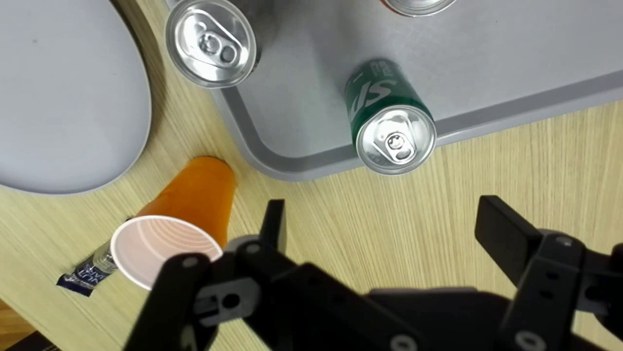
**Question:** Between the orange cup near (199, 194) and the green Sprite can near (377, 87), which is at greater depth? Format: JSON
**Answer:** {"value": "orange cup"}

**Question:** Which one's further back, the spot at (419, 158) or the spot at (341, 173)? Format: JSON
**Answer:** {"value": "spot at (341, 173)"}

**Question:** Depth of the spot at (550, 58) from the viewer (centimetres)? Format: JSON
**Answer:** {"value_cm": 31.1}

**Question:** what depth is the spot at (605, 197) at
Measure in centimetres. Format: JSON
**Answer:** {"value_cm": 39.0}

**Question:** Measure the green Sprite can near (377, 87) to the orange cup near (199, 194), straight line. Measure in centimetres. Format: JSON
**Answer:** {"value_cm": 18.6}

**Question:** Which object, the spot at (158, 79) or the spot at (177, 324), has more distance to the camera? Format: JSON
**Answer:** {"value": "spot at (158, 79)"}

